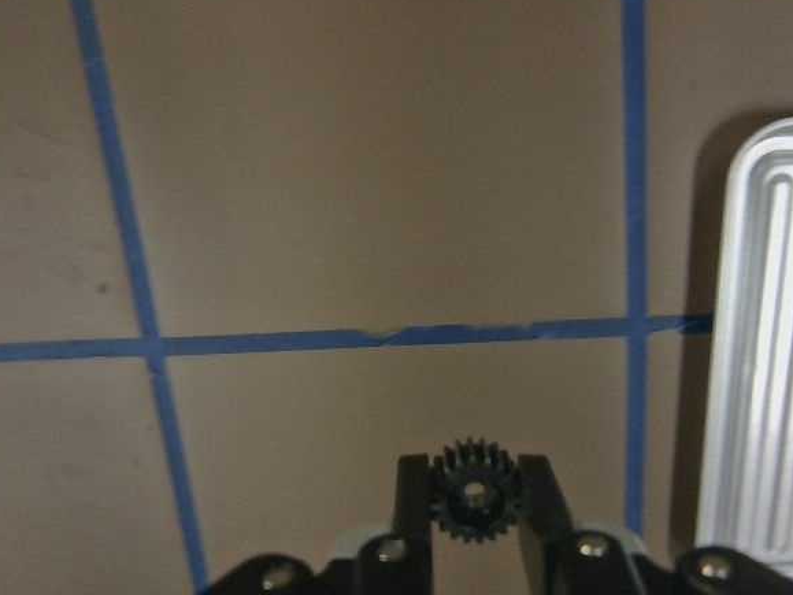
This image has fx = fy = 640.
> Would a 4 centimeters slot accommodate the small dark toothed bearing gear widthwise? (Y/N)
Y
